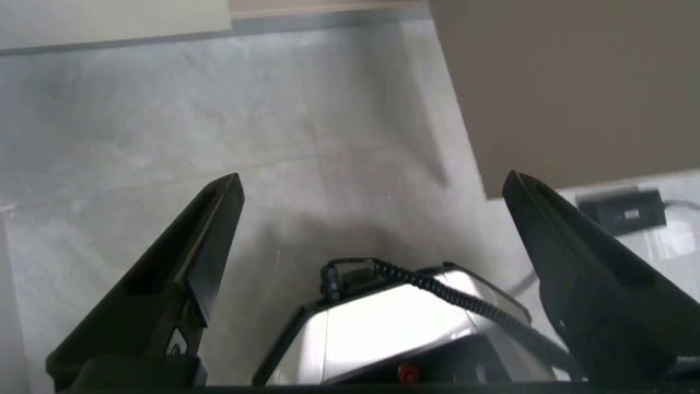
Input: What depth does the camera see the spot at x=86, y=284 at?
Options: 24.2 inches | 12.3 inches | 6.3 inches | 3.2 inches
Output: 24.2 inches
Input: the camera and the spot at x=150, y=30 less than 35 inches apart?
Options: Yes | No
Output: Yes
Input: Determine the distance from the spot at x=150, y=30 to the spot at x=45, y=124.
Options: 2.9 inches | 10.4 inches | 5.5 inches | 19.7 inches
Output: 10.4 inches
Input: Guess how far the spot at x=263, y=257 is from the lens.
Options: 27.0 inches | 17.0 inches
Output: 27.0 inches
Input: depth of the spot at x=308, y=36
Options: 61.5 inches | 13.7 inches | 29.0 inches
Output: 29.0 inches
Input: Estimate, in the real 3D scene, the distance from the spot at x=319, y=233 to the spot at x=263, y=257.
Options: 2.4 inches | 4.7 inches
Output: 4.7 inches
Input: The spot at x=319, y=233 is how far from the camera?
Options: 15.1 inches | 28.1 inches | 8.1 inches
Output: 28.1 inches
